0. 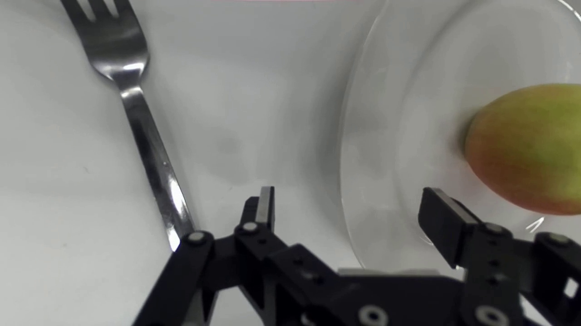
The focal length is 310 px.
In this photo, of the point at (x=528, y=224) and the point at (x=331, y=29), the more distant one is the point at (x=528, y=224).
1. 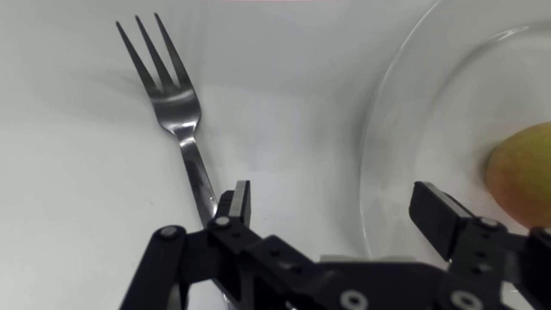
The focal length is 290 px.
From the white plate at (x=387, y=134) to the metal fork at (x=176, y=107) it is 13 centimetres.
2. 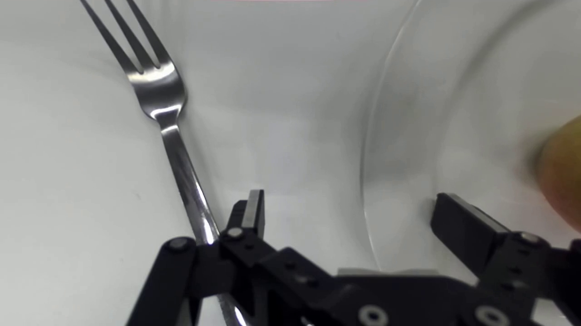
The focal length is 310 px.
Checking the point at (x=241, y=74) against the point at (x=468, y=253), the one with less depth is the point at (x=468, y=253).
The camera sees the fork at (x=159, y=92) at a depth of 16 centimetres.
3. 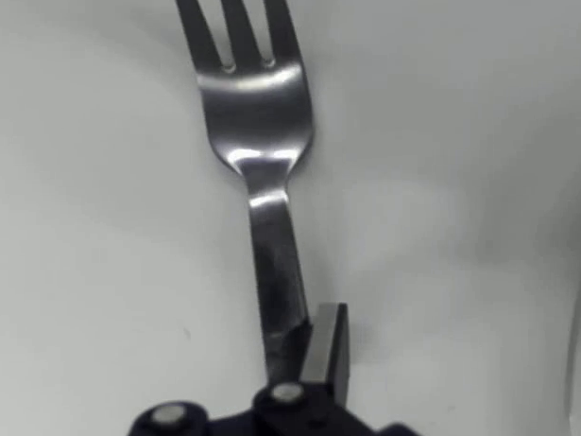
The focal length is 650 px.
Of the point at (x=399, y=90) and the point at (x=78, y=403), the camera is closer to the point at (x=399, y=90).
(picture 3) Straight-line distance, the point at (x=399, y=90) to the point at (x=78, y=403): 11 centimetres.
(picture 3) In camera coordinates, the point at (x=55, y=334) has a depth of 17 centimetres.
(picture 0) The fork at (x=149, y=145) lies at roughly 15 centimetres from the camera.
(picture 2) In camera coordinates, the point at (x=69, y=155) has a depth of 17 centimetres.
